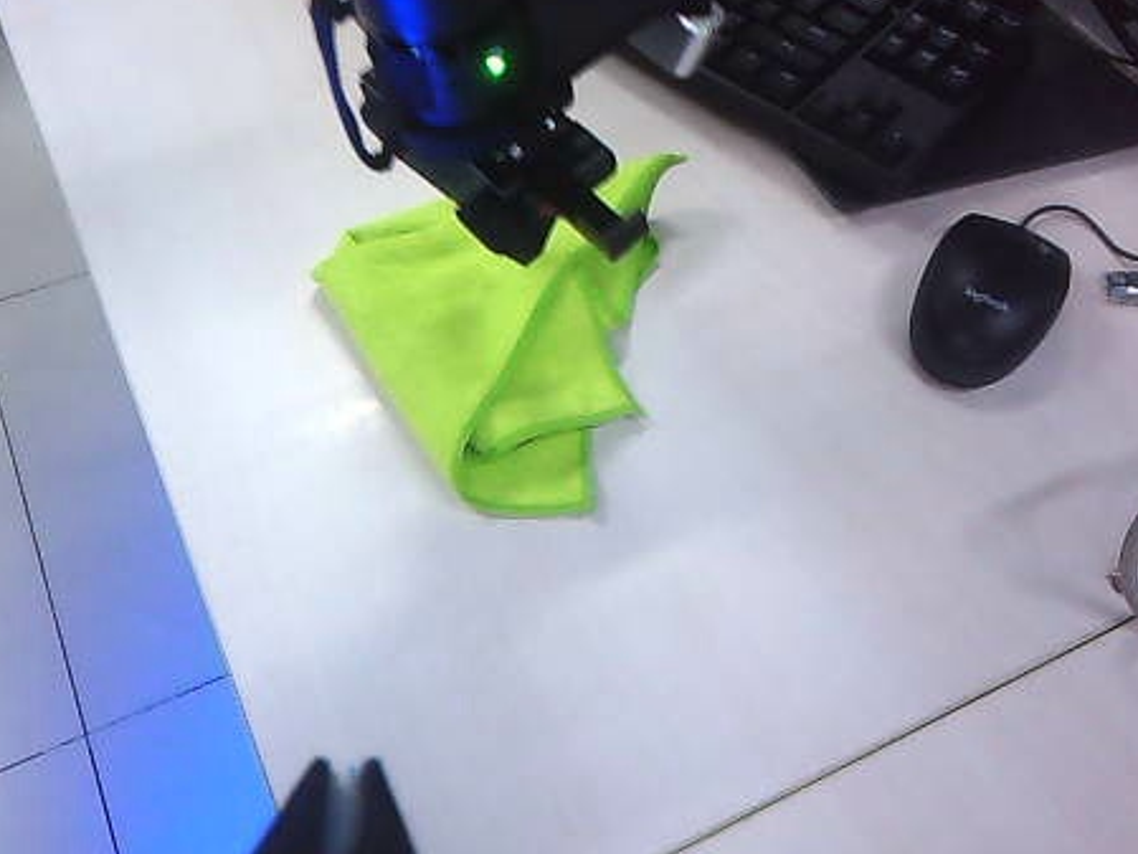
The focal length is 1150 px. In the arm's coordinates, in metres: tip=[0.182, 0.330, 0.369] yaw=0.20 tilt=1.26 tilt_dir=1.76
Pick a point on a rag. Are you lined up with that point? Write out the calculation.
Rag: pixel (500, 356)
Going straight down, the gripper lands: below the image
Offset right in the image: about 0.034 m
Offset up in the image: about 0.291 m
Image right, in the arm's axes = (cos(yaw), sin(yaw)) = (cos(0.20), sin(0.20)) = (0.980, 0.199)
Image up, in the arm's axes = (-sin(yaw), cos(yaw)) = (-0.199, 0.980)
Move = offset right * image right + offset up * image up = 0.034 * (0.980, 0.199) + 0.291 * (-0.199, 0.980) = (-0.025, 0.292) m
Target = tip + move = (0.182, 0.330) + (-0.025, 0.292) = (0.157, 0.622) m
Distance to move = sqrt((-0.025)^2 + 0.292^2) = 0.293 m
Lined up (within 0.02 m)? 0.293 >= 0.02, so no
